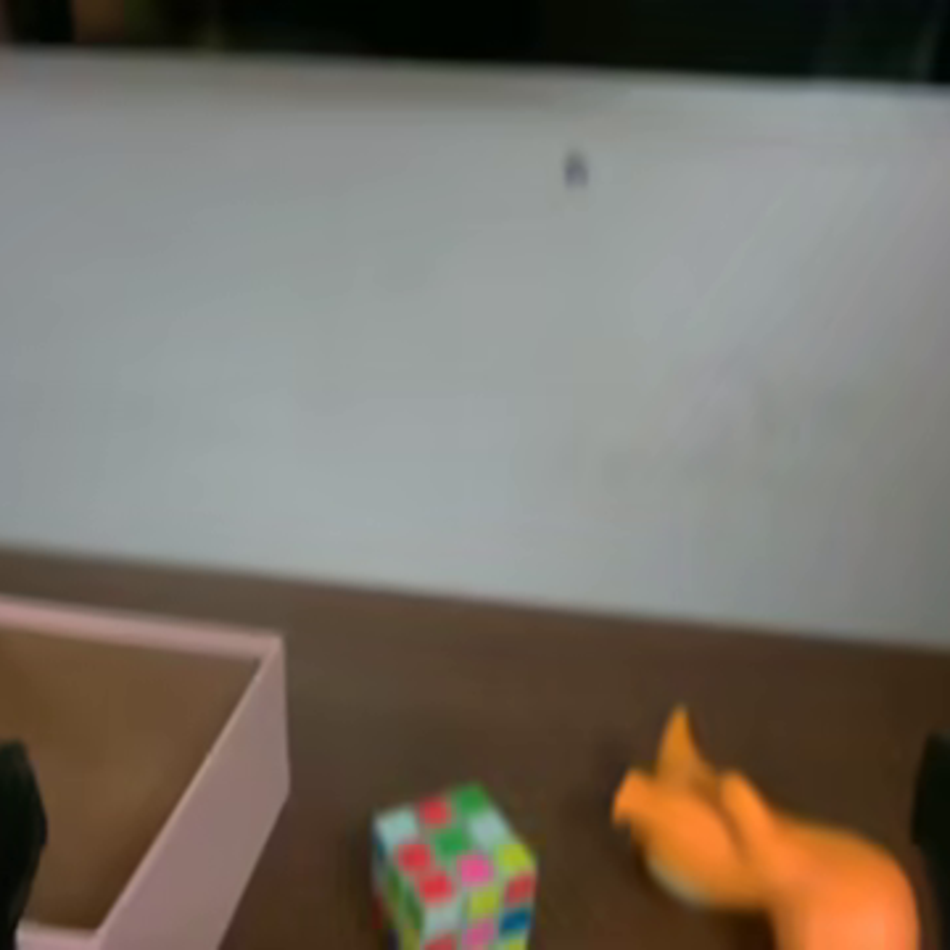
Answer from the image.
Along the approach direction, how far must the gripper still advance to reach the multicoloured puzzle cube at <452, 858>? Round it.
20 centimeters
